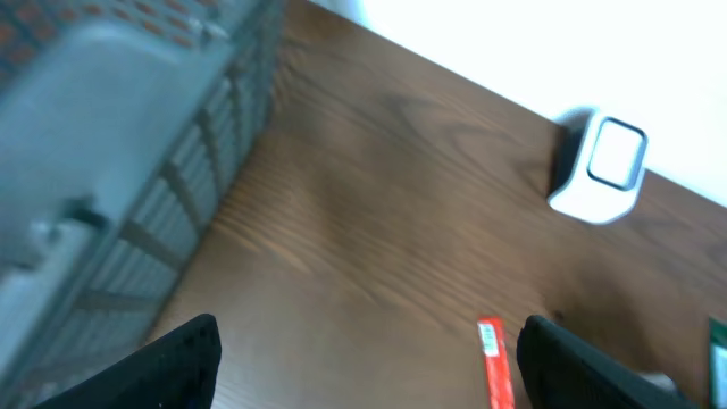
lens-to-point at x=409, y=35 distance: 52.2cm
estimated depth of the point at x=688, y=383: 46.9cm
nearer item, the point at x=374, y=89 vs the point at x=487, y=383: the point at x=487, y=383
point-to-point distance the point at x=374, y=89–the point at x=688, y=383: 56.0cm
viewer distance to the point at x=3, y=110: 37.4cm
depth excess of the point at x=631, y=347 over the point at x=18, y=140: 9.7cm
